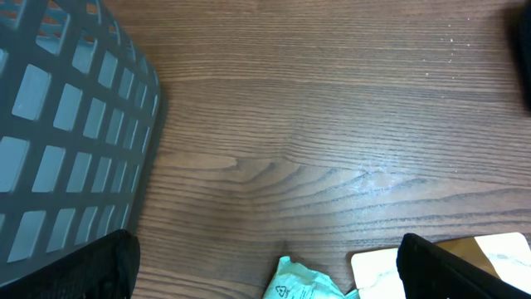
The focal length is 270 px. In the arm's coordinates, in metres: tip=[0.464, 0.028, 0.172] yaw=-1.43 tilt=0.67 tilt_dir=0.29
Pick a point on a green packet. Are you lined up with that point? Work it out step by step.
Green packet: at (299, 282)
Where the gripper would land if lowered vertically: (285, 220)
Offset right in the image ~ 0.013 m
Offset up in the image ~ -0.051 m
Image right, in the arm's axes = (cos(yaw), sin(yaw)) = (cos(-1.43), sin(-1.43)) = (0.140, -0.990)
Image up, in the arm's axes = (-sin(yaw), cos(yaw)) = (0.990, 0.140)
Move = offset right * image right + offset up * image up = 0.013 * (0.140, -0.990) + (-0.051) * (0.990, 0.140) = (-0.049, -0.020) m
Target = tip + move = (0.464, 0.028) + (-0.049, -0.020) = (0.415, 0.008) m
Distance to move = sqrt((-0.049)**2 + (-0.020)**2) = 0.053 m
Lined up (within 0.02 m)? 0.053 >= 0.02, so no
